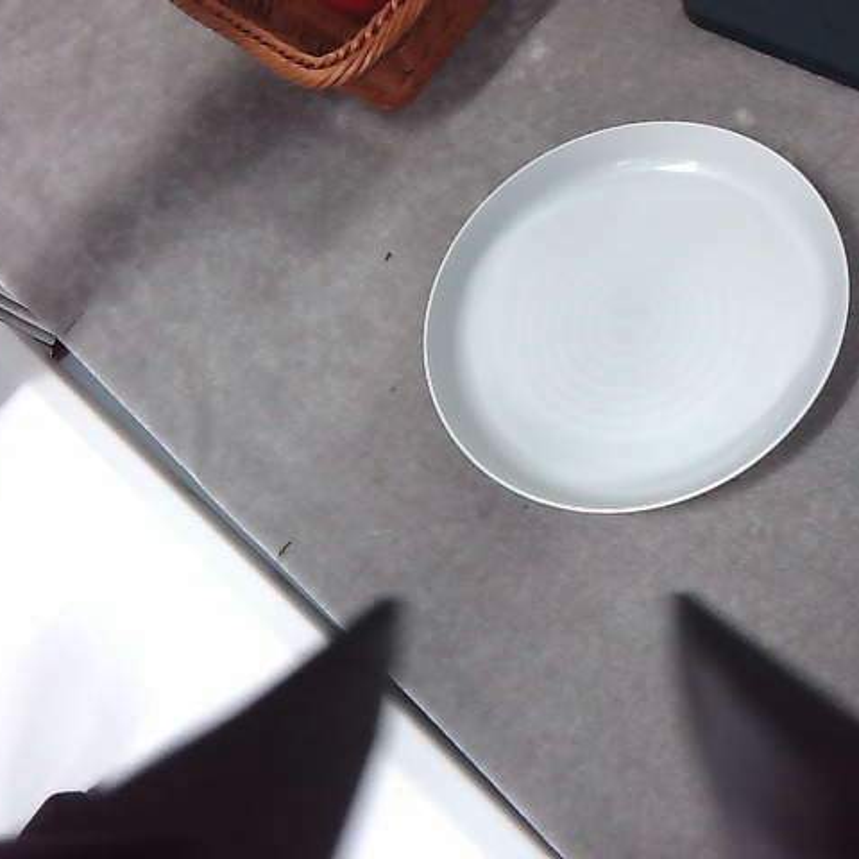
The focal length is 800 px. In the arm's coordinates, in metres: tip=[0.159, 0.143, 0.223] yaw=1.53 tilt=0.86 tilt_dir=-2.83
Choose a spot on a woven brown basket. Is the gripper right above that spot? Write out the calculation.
Woven brown basket: pixel (432, 27)
Going straight down, the gripper lands at: (732, 720)
Offset right in the image ≈ -0.117 m
Offset up in the image ≈ 0.341 m
Image right, in the arm's axes = (cos(yaw), sin(yaw)) = (cos(1.53), sin(1.53)) = (0.041, 0.999)
Image up, in the arm's axes = (-sin(yaw), cos(yaw)) = (-0.999, 0.041)
Move = offset right × image right + offset up × image up = -0.117 × (0.041, 0.999) + 0.341 × (-0.999, 0.041) = (-0.345, -0.103) m
Goal = tip + move = (0.159, 0.143) + (-0.345, -0.103) = (-0.186, 0.040) m
Length of the move = √((-0.345)² + (-0.103)²) = 0.360 m
Lined up (within 0.02 m)? 0.360 ≥ 0.02, so no
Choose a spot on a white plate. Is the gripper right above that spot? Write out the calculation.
White plate: pixel (637, 308)
Going straight down, the gripper lands at: (732, 720)
Offset right in the image ≈ -0.024 m
Offset up in the image ≈ 0.172 m
Image right, in the arm's axes = (cos(yaw), sin(yaw)) = (cos(1.53), sin(1.53)) = (0.041, 0.999)
Image up, in the arm's axes = (-sin(yaw), cos(yaw)) = (-0.999, 0.041)
Move = offset right × image right + offset up × image up = -0.024 × (0.041, 0.999) + 0.172 × (-0.999, 0.041) = (-0.173, -0.017) m
Goal = tip + move = (0.159, 0.143) + (-0.173, -0.017) = (-0.014, 0.126) m
Length of the move = √((-0.173)² + (-0.017)²) = 0.174 m
Lined up (within 0.02 m)? 0.174 ≥ 0.02, so no
